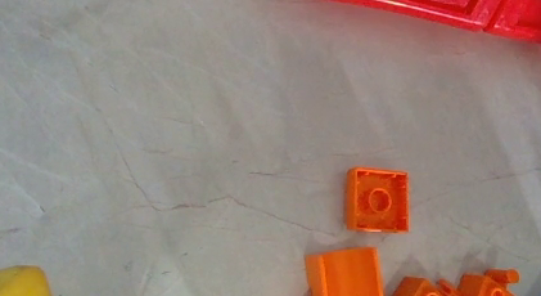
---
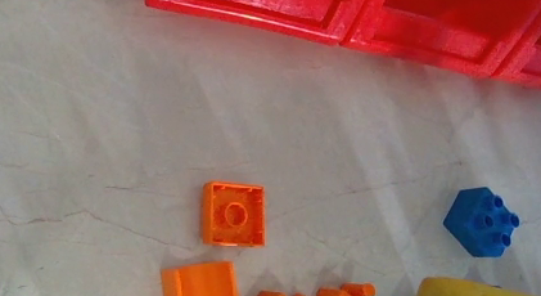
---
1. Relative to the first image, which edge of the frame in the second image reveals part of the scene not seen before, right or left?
right
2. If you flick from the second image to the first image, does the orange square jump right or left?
right
